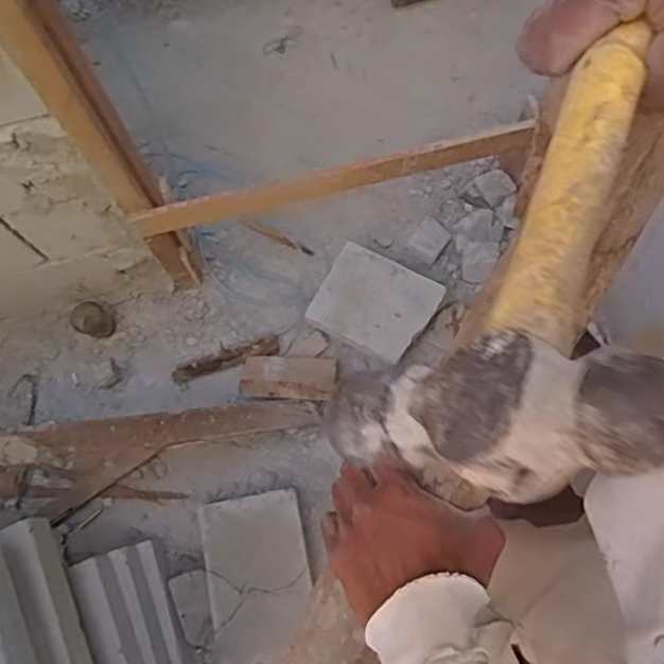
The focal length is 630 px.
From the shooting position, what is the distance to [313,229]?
1479 mm

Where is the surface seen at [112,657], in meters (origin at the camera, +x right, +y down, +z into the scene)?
(-0.365, 0.542, 1.043)

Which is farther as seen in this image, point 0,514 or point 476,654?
point 0,514

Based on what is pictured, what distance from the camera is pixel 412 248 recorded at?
144.2 centimetres

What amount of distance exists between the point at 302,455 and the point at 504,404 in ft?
4.079

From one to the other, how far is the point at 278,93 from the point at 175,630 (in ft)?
4.280

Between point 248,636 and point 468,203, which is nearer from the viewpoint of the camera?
point 248,636

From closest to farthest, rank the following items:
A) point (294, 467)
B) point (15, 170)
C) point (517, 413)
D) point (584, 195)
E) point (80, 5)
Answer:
point (517, 413) → point (584, 195) → point (15, 170) → point (294, 467) → point (80, 5)

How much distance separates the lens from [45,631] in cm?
92.8

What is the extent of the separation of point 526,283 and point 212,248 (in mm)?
1347

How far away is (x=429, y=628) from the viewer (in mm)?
391

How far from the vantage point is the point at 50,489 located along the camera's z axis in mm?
1341

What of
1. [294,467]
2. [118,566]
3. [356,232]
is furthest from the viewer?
[356,232]

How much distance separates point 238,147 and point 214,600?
110.5 cm

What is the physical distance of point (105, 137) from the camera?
35.87 inches

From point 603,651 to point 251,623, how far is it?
2.607ft

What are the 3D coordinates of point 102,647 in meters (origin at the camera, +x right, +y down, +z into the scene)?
(-0.380, 0.522, 1.036)

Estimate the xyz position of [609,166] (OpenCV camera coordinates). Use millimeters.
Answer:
(78, -47, 176)

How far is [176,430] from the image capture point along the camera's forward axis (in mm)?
1138

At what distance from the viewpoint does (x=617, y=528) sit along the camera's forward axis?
16.99 inches

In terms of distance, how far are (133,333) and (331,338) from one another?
0.455 metres

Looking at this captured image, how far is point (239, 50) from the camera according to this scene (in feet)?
5.462

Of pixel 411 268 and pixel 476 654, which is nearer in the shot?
pixel 476 654
